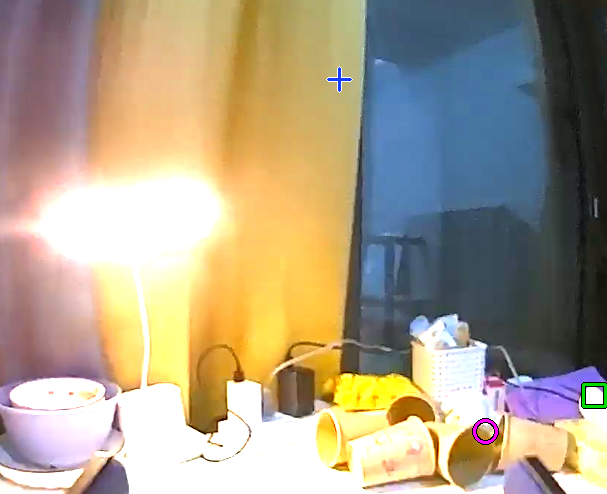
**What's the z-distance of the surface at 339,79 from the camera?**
approx. 628mm

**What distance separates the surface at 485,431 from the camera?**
approx. 442mm

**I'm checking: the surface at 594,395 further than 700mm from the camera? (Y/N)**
N

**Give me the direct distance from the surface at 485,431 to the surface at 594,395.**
approx. 158mm

